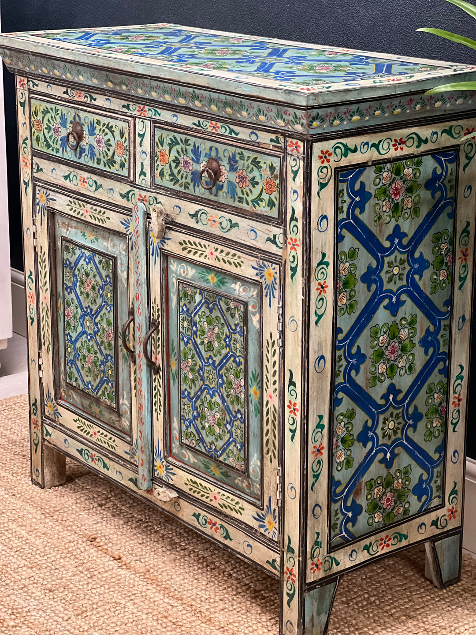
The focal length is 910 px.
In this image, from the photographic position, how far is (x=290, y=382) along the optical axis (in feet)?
5.61

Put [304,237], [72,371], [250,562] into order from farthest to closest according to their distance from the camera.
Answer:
[72,371] → [250,562] → [304,237]

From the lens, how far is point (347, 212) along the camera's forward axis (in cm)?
165

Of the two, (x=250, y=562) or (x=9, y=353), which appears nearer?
(x=250, y=562)

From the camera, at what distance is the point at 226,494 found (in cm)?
192

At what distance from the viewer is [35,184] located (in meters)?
2.28

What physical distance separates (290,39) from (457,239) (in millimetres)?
838

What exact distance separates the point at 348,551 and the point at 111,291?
80 cm

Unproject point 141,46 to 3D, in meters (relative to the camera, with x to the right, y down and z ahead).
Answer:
(-0.22, -0.61, 2.04)

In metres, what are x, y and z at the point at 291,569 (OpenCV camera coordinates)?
(0.11, 0.50, 1.79)

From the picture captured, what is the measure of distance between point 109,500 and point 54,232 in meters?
0.73

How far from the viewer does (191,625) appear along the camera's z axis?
1916 mm

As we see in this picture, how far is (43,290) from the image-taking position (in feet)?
7.66

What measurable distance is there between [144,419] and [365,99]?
910 mm

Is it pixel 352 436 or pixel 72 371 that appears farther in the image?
pixel 72 371

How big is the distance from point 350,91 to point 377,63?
0.32m

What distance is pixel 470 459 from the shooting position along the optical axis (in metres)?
2.21

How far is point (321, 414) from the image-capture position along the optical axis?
1.72m

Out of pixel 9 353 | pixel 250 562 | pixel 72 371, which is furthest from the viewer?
pixel 9 353

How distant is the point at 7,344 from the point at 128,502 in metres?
1.21

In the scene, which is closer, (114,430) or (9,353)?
(114,430)

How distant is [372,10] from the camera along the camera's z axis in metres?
2.15

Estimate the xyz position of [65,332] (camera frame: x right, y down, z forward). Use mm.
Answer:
(-439, 38, 2311)
